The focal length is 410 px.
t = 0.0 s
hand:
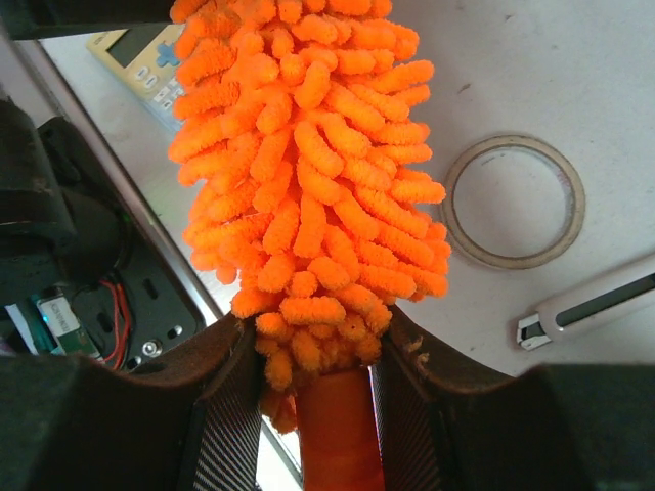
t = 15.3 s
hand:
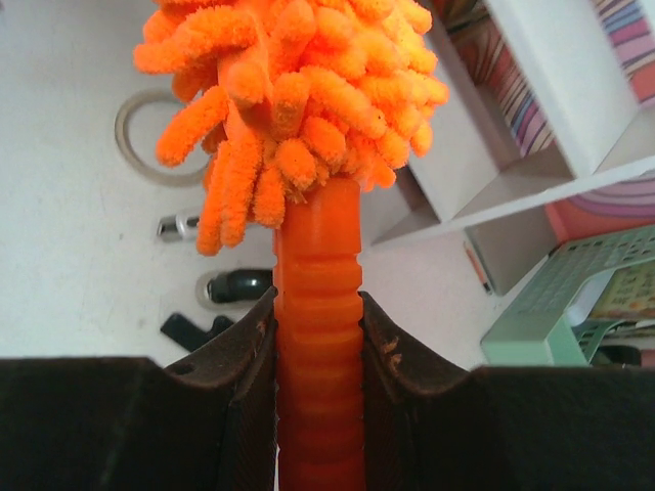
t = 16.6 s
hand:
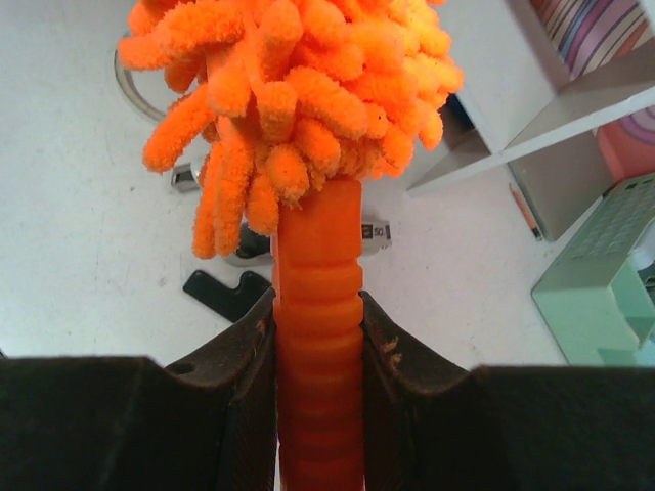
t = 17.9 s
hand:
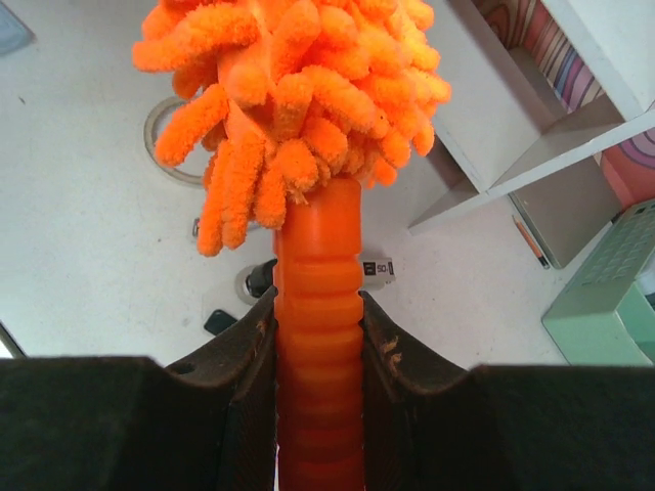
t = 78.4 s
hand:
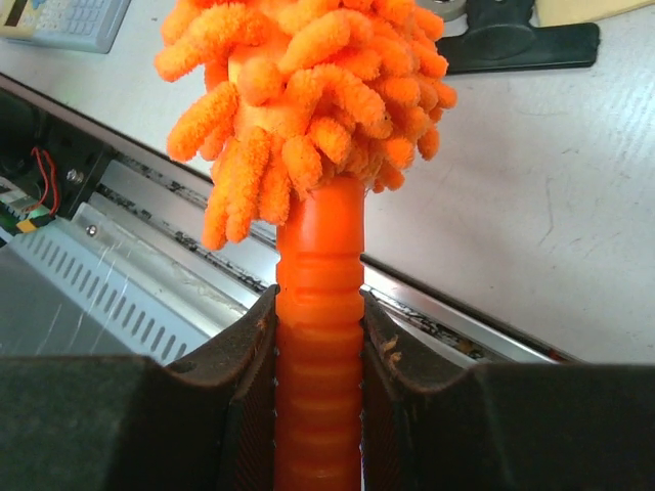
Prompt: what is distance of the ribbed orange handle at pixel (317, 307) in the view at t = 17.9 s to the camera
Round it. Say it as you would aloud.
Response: Ten centimetres.

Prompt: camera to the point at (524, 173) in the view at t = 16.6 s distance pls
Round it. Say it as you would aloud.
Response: Fifty-two centimetres.

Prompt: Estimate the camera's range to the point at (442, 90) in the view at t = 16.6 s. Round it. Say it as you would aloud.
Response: Eleven centimetres.

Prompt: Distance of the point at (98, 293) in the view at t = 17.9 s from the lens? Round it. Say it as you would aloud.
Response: Thirty-two centimetres.

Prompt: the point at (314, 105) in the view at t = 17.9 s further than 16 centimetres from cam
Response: No.

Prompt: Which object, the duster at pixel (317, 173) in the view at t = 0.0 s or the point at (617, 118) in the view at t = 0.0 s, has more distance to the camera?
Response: The point at (617, 118) in the view at t = 0.0 s.

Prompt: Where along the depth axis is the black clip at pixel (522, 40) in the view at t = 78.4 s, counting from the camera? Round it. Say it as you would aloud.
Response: Twenty-two centimetres.

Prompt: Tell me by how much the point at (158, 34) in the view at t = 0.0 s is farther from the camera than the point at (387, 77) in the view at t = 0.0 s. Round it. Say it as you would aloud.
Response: Seventeen centimetres.

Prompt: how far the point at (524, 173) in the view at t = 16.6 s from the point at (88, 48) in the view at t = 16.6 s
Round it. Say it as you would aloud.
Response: Forty-nine centimetres.

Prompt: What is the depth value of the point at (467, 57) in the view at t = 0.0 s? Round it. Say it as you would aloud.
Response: Twenty-nine centimetres.

